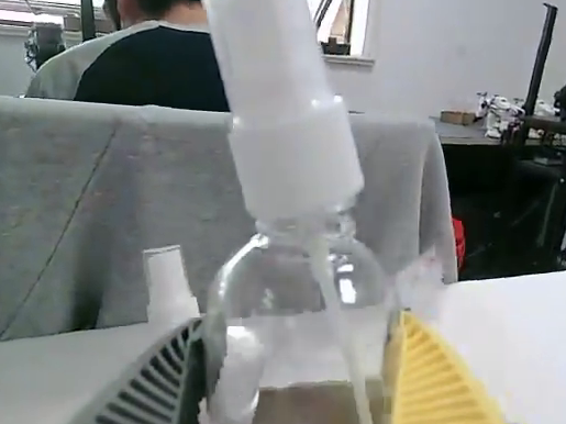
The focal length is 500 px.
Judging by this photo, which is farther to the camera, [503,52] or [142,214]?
[503,52]

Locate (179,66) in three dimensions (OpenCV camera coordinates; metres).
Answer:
(-0.138, -0.194, 0.664)

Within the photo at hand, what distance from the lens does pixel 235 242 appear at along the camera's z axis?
44.5 centimetres

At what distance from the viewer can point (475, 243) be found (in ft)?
6.906

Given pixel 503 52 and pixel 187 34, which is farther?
pixel 503 52

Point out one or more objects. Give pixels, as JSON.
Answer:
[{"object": "clear bottle", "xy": [288, 288]}]

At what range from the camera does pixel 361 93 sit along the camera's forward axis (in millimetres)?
2458

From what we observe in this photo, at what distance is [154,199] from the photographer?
1.351 feet

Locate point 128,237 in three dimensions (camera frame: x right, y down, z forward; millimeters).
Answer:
(-132, 22, 421)

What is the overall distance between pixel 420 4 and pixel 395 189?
223.6 centimetres

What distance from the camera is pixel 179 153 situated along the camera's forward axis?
40.2 centimetres

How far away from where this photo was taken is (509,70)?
2.656 meters

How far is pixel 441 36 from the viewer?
8.199 ft

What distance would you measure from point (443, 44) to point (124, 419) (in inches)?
106.69

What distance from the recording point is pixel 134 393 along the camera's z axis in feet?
0.298

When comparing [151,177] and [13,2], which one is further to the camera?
[13,2]

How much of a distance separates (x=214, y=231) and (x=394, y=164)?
0.609 feet
